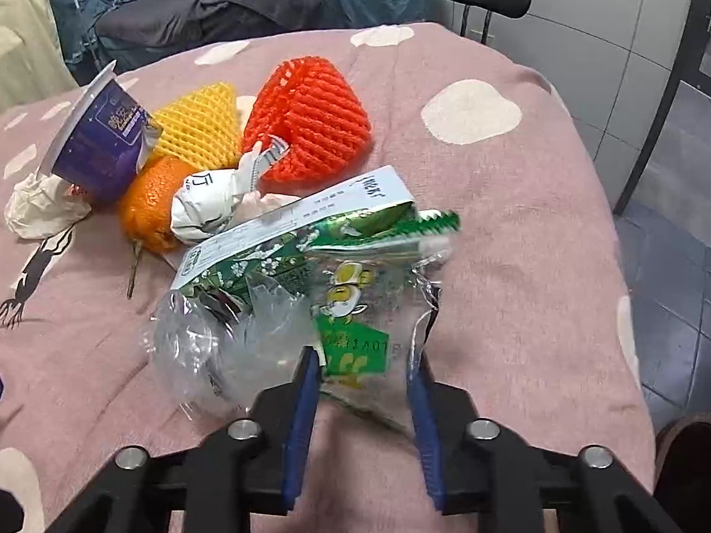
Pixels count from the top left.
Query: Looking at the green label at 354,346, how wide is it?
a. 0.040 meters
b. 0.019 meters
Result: b.
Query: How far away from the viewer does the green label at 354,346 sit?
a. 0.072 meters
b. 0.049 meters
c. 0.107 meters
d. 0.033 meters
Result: c.
